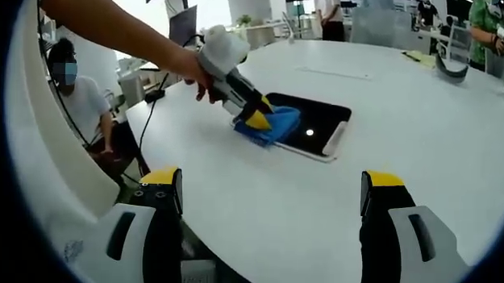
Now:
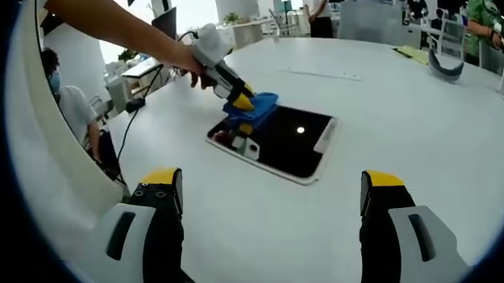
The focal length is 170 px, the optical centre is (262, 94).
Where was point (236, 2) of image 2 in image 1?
[249, 5]
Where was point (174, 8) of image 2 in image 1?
[195, 6]
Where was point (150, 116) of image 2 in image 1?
[170, 107]
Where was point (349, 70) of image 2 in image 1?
[360, 71]
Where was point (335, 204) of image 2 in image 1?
[350, 182]
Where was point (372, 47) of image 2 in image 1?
[383, 52]
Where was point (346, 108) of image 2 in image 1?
[358, 103]
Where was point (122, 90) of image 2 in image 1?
[135, 85]
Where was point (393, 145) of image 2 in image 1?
[399, 135]
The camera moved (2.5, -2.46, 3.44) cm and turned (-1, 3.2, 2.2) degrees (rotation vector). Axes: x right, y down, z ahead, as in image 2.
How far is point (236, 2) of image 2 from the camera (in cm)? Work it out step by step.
Match in image 1: (249, 5)
Lens distortion: too large to triangulate
Depth by eye ≈ 539.9 cm
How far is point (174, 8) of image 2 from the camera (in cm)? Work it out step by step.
Match in image 1: (195, 6)
Lens distortion: too large to triangulate
Depth by eye ≈ 70.7 cm
